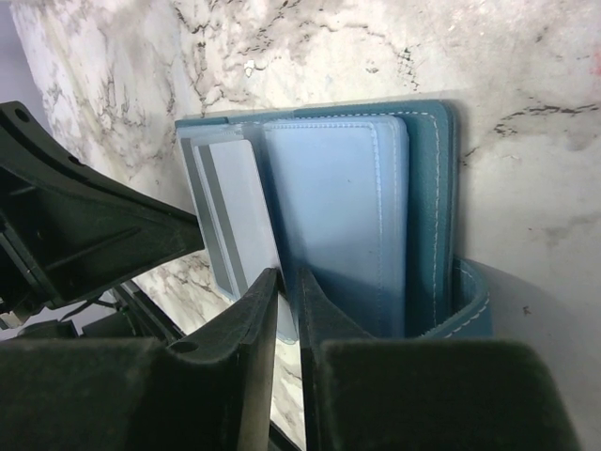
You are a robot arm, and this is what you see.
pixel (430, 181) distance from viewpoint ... 9.2 cm
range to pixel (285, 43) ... 12.5 cm
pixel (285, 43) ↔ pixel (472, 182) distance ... 7.8 cm
